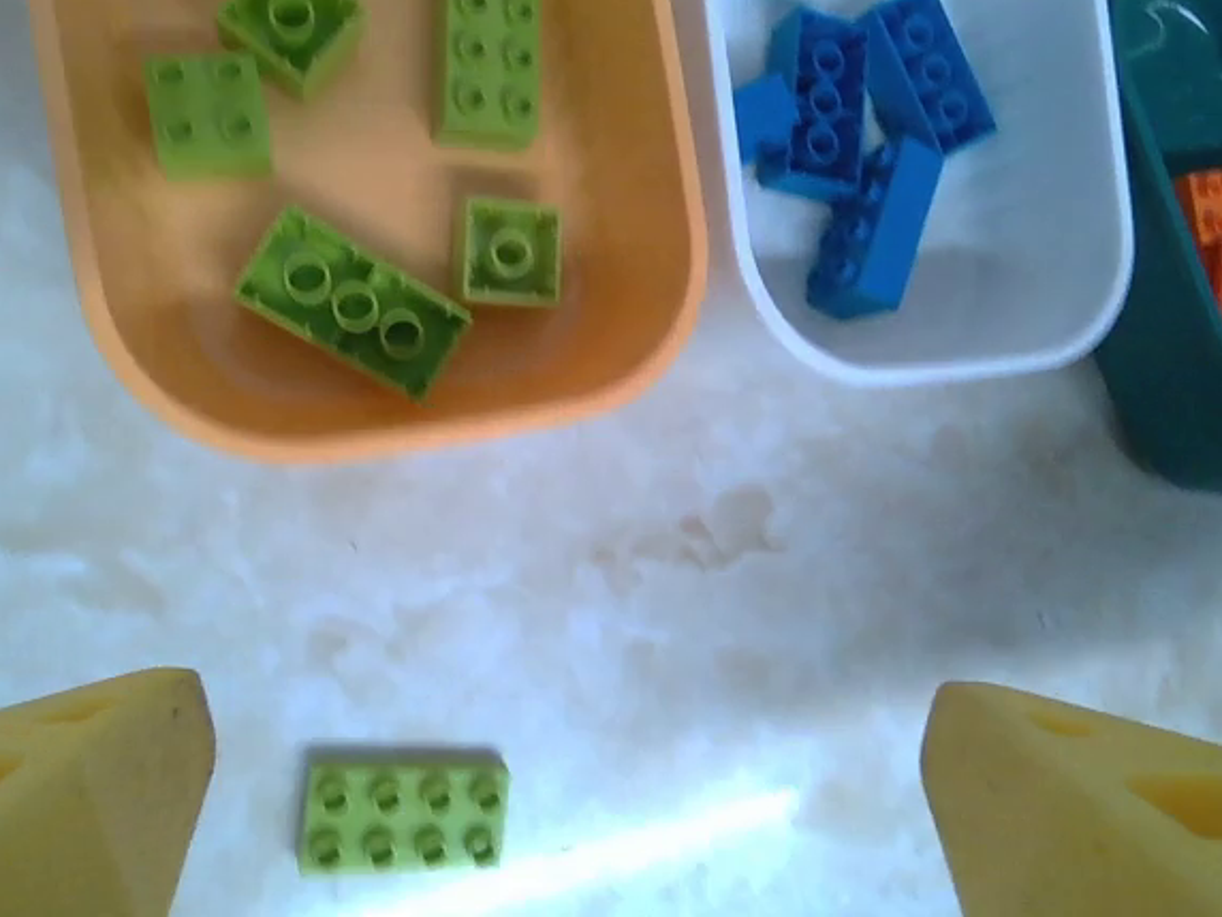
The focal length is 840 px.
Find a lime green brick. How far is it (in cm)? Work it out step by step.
Position in the image: (342, 298)
Endpoints: (260, 249), (446, 363)
Span in the image = sqrt((446 - 260)^2 + (363 - 249)^2) = 218 px
Actual span ≈ 6.4 cm
Distance = focal length * actual span / span in the image = 840 * 6.4 / 218 = 24.7 cm
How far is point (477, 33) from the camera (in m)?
0.269
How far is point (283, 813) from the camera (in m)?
0.260
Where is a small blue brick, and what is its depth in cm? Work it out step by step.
Position in the image: (868, 249)
Endpoints: (845, 318), (904, 140)
Span in the image = sqrt((904 - 845)^2 + (318 - 140)^2) = 188 px
Actual span ≈ 6.8 cm
Distance = focal length * actual span / span in the image = 840 * 6.8 / 188 = 30.4 cm
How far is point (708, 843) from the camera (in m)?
0.305
